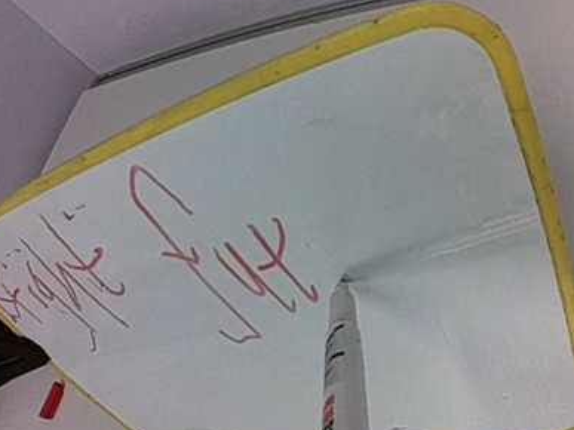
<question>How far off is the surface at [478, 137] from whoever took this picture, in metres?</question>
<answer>About 0.126 metres from the camera.</answer>
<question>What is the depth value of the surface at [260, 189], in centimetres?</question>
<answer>It's about 15.8 centimetres away.</answer>
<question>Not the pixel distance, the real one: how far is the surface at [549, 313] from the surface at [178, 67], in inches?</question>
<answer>Estimated: 22.5 inches.</answer>
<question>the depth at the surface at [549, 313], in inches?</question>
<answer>That's 6.3 inches.</answer>
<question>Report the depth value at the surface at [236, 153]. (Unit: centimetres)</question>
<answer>I'd say 15.2 centimetres.</answer>
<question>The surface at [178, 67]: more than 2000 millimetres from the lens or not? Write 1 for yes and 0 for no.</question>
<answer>0</answer>
